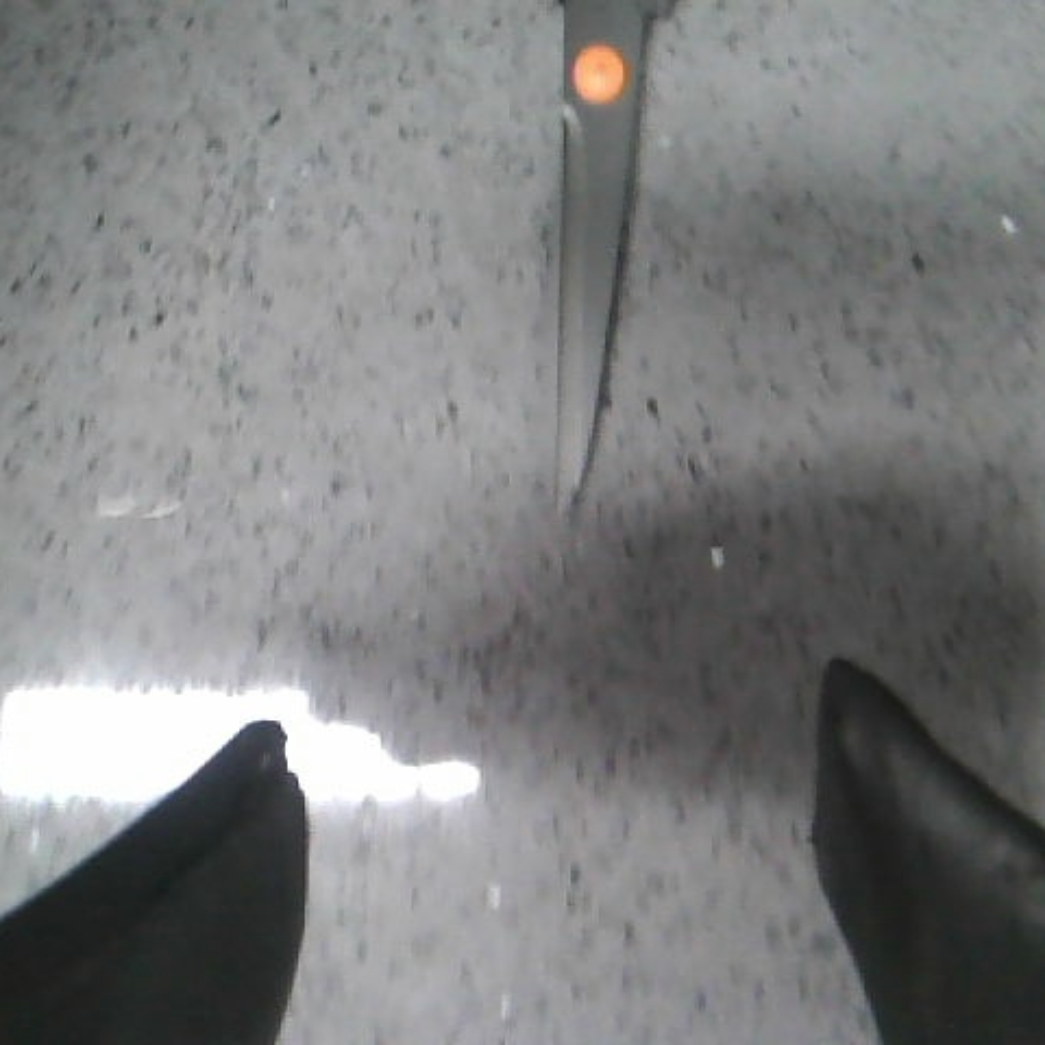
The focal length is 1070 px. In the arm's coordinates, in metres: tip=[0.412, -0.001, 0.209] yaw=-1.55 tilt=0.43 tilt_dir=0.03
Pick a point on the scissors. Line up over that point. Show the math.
Scissors: at (588, 271)
Going straight down, the gripper lands at: (572, 694)
Error right in the picture ≈ 0.005 m
Error up in the picture ≈ 0.082 m
Picture right, in the arm's axes = (cos(yaw), sin(yaw)) = (cos(-1.55), sin(-1.55)) = (0.021, -1.000)
Picture up, in the arm's axes = (-sin(yaw), cos(yaw)) = (1.000, 0.021)
Move = error right × picture right + error up × picture up = 0.005 × (0.021, -1.000) + 0.082 × (1.000, 0.021) = (0.082, -0.003) m
New position = tip + move = (0.412, -0.001) + (0.082, -0.003) = (0.494, -0.004) m
Length of the move = √(0.082² + (-0.003)²) = 0.082 m
Lined up before the move (within 0.02 m)? 0.082 ≥ 0.02, so no
